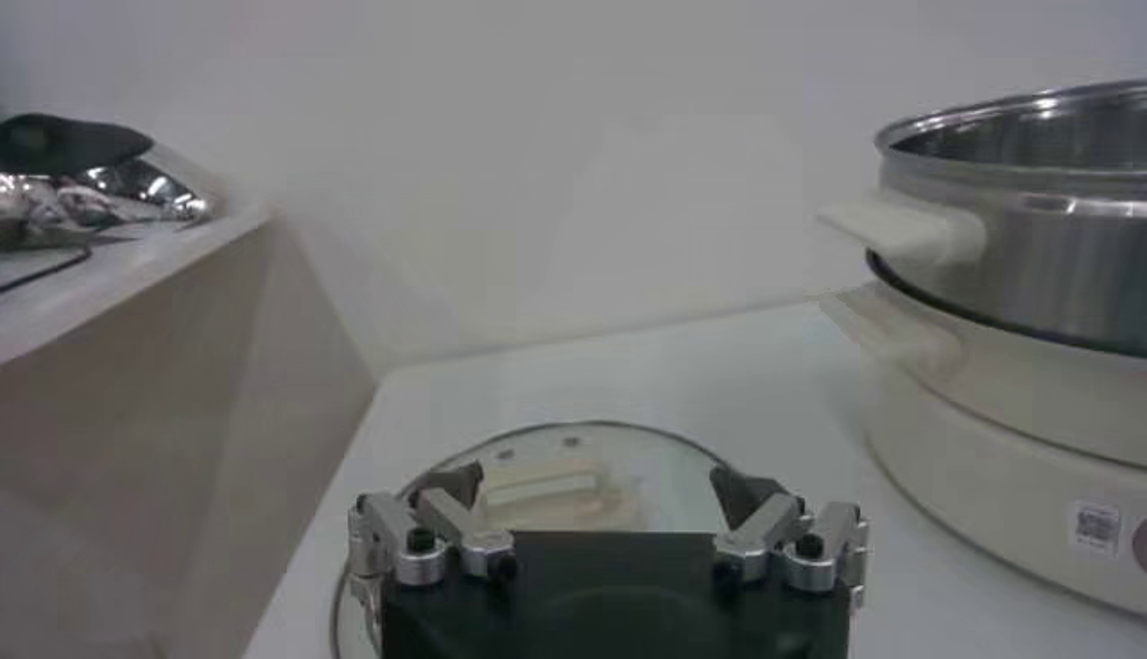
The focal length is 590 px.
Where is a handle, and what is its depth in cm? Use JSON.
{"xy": [905, 228], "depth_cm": 27.8}
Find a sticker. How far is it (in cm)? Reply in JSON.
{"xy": [1094, 518], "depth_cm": 27.3}
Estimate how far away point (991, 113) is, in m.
0.40
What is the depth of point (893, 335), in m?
0.31
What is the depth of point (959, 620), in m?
0.30
